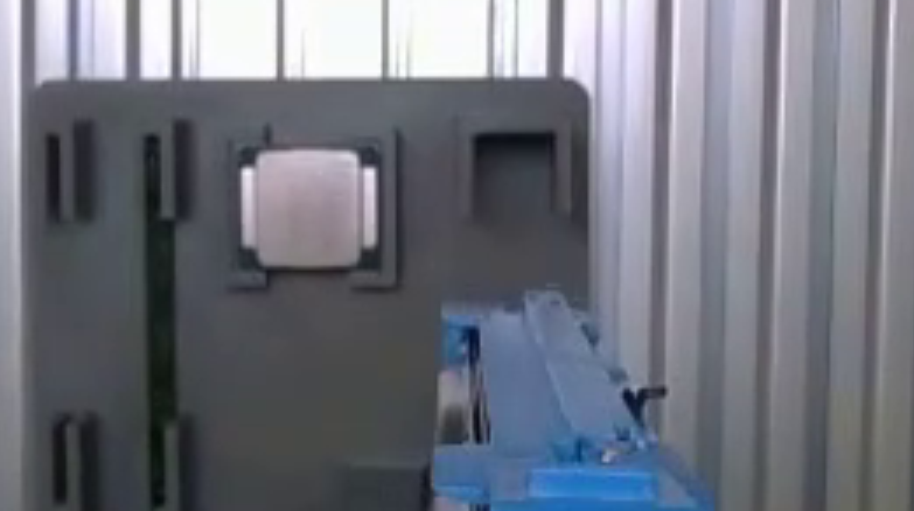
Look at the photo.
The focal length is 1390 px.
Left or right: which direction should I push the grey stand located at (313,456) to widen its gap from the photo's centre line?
left

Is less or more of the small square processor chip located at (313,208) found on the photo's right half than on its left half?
less

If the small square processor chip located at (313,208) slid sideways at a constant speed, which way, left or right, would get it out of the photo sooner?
left

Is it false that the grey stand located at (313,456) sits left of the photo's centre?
no

